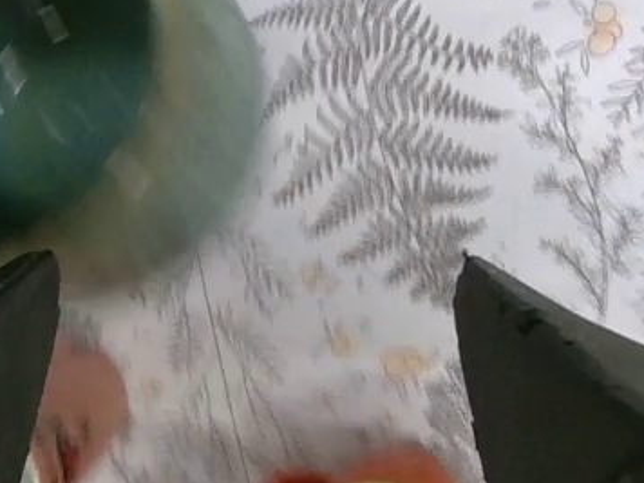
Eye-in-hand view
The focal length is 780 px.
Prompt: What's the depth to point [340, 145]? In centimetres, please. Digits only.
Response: 31.6

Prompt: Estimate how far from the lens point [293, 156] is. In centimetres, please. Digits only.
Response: 32.3

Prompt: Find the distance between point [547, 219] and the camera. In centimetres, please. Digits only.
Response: 30.4

